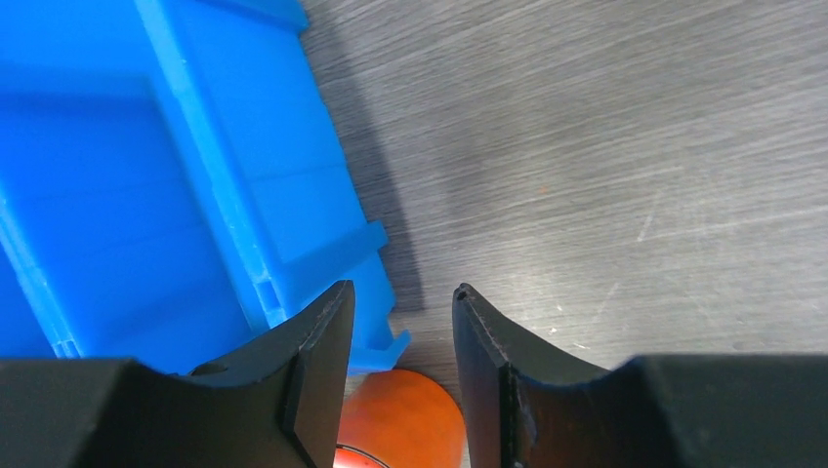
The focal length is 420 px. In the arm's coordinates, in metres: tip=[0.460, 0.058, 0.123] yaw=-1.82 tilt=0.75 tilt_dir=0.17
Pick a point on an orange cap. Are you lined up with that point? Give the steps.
Orange cap: at (400, 423)
Going straight down, the gripper lands at: (467, 235)
Gap right in the picture ≈ -0.024 m
Gap up in the picture ≈ -0.100 m
Picture right, in the arm's axes = (cos(yaw), sin(yaw)) = (cos(-1.82), sin(-1.82)) = (-0.247, -0.969)
Picture up, in the arm's axes = (-sin(yaw), cos(yaw)) = (0.969, -0.247)
Move = gap right × picture right + gap up × picture up = -0.024 × (-0.247, -0.969) + (-0.100) × (0.969, -0.247) = (-0.091, 0.048) m
Target = tip + move = (0.460, 0.058) + (-0.091, 0.048) = (0.369, 0.106) m
Length of the move = √((-0.091)² + 0.048²) = 0.103 m
Lined up (within 0.02 m)? 0.103 ≥ 0.02, so no
